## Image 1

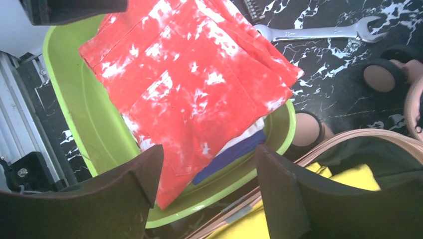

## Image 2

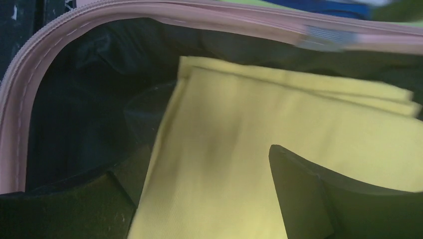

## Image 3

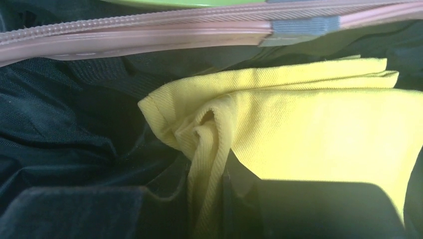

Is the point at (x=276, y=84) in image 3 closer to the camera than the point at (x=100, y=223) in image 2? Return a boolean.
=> False
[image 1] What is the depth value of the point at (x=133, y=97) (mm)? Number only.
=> 310
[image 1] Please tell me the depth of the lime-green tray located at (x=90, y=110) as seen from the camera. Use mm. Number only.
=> 345
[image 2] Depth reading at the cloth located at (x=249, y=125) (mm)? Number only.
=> 197
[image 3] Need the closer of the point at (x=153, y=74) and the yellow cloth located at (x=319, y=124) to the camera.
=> point at (x=153, y=74)
